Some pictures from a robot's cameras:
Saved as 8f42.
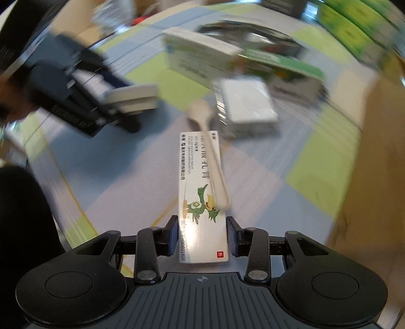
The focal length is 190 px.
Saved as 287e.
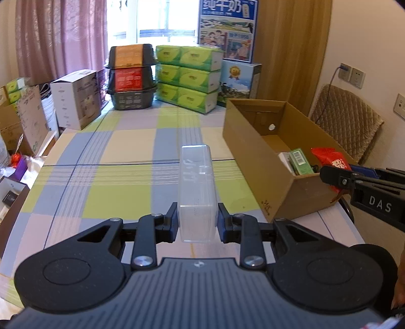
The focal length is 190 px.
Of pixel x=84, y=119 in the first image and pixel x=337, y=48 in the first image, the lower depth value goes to pixel x=84, y=119 in the first image.
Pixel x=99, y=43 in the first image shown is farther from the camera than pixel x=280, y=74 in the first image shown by 45 centimeters.
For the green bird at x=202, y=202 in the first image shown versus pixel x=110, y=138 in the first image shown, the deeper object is pixel x=110, y=138 in the first image shown.
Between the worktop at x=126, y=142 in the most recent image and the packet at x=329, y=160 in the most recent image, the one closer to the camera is the packet.
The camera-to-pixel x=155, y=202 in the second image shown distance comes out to 37 centimeters.
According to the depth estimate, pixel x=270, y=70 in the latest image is 77 centimeters from the camera.
